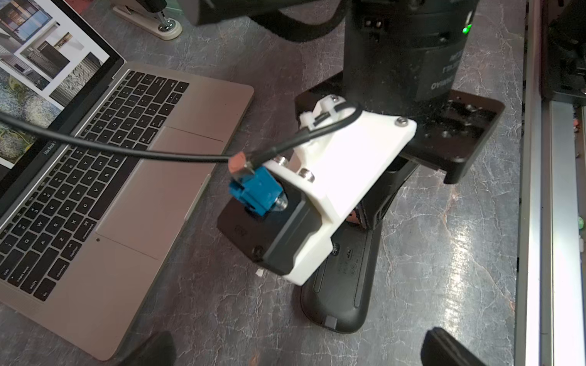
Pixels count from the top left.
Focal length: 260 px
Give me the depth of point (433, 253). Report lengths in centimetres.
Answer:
23.1 cm
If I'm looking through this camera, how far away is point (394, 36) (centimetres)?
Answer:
10.9 cm
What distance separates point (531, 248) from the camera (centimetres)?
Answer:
22.2 cm
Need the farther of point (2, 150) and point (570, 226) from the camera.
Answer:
point (2, 150)
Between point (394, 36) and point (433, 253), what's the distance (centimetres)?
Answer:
18.9 cm
